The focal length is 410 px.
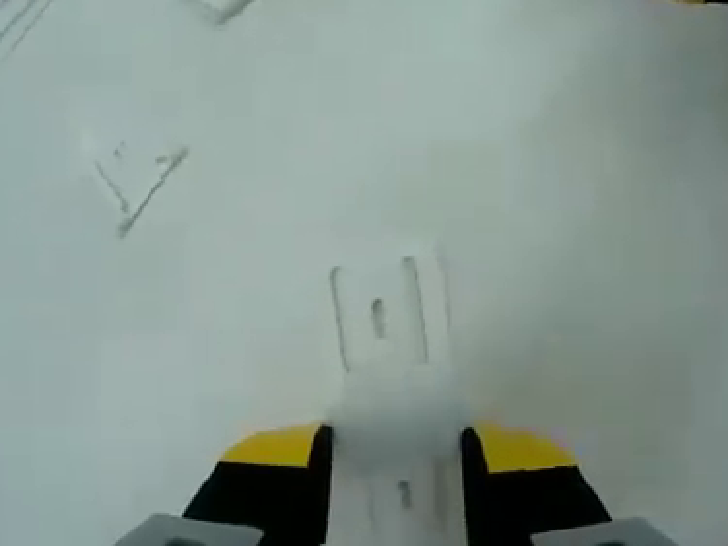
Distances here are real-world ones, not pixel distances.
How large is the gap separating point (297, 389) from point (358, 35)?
0.404 feet

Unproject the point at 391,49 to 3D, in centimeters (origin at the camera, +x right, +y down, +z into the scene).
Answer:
(0.8, -7.8, 13.0)

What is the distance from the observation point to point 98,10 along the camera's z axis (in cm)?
14.8

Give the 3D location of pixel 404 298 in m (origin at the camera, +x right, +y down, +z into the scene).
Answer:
(0.012, 0.008, 0.125)

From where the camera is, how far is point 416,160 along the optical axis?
127 mm

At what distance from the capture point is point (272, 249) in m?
0.130

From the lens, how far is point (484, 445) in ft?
0.315

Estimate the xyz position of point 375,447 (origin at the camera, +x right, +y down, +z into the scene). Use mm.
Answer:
(3, 55, 124)

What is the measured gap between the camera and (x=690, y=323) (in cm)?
11.4

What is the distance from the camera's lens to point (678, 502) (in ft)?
0.357

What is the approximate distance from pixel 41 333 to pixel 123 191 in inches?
2.98

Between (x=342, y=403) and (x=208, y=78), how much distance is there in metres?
0.125

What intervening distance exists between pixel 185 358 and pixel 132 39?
140mm

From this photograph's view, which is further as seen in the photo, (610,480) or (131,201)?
(131,201)

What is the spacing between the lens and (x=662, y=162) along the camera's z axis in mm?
118

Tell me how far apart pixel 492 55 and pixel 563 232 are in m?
0.067

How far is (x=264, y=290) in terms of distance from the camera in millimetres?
130

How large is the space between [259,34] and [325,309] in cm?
10.6

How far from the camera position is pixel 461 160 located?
0.413ft
